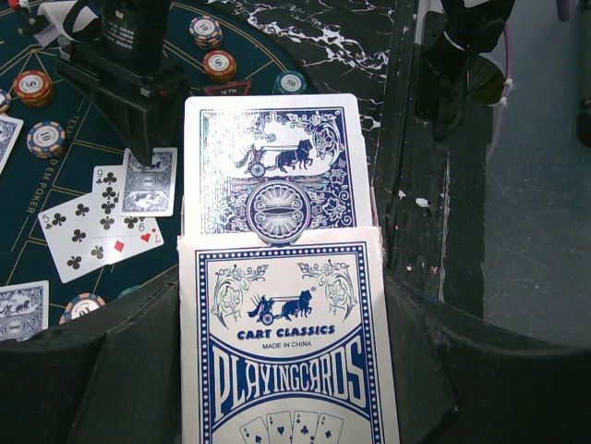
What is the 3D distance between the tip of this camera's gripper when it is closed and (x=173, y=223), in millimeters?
298

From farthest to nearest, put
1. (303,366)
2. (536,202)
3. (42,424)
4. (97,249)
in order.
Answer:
(536,202), (97,249), (303,366), (42,424)

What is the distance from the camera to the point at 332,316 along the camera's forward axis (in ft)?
0.36

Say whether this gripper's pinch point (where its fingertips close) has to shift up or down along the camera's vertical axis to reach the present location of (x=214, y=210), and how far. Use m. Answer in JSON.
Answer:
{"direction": "up", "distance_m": 0.023}

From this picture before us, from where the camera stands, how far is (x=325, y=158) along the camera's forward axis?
127mm

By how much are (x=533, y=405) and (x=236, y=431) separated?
91 mm

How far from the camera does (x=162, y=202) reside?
0.42m

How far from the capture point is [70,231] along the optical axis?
399 millimetres

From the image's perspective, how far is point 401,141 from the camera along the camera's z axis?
0.50 m

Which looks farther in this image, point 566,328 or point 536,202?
point 536,202

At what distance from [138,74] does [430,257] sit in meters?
0.38

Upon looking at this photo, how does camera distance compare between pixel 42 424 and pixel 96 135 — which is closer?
pixel 42 424

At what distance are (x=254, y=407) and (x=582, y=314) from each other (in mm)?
514

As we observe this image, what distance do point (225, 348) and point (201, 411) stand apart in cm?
2.5

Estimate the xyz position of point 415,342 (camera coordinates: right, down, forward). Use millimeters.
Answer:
(24, 22, 69)

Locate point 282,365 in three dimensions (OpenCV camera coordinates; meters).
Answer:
(-0.002, 0.042, 0.107)

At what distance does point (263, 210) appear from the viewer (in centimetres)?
12.0

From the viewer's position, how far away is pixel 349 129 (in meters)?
0.13

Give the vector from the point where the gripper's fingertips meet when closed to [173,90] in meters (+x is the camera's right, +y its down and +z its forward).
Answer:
(-0.119, -0.158, 0.225)

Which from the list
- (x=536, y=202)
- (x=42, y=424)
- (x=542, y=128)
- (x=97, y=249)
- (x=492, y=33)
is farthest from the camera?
(x=542, y=128)

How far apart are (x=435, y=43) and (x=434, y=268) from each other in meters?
0.32

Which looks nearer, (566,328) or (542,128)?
(566,328)

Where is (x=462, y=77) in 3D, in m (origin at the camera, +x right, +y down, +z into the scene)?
(0.254, -0.216, 0.525)

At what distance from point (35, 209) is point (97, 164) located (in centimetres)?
8.3

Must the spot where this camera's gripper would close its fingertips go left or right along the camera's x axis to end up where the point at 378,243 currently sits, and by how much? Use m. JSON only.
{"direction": "right", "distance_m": 0.031}

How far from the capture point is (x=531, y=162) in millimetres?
510

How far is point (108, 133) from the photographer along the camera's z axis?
44.1 centimetres
